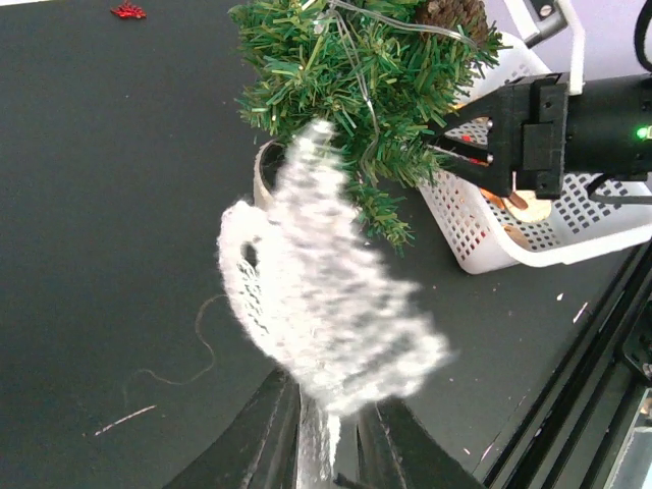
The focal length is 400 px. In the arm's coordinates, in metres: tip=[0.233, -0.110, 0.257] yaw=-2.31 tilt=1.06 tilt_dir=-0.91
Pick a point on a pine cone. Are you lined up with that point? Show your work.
Pine cone: at (446, 14)
Spot straight below the gripper: (233, 470)
Error right in the picture ~ 0.066 m
Error up in the picture ~ 0.208 m
Picture right, in the arm's axes = (cos(yaw), sin(yaw)) = (cos(-2.31), sin(-2.31)) = (-0.674, -0.739)
Picture up, in the arm's axes = (-sin(yaw), cos(yaw)) = (0.739, -0.674)
Move = error right * picture right + error up * picture up = 0.066 * (-0.674, -0.739) + 0.208 * (0.739, -0.674) = (0.109, -0.189) m
New position = tip + move = (0.233, -0.110) + (0.109, -0.189) = (0.342, -0.299) m
Distance to move = sqrt(0.109**2 + (-0.189)**2) = 0.218 m
Lined up (within 0.02 m)? 0.218 >= 0.02, so no
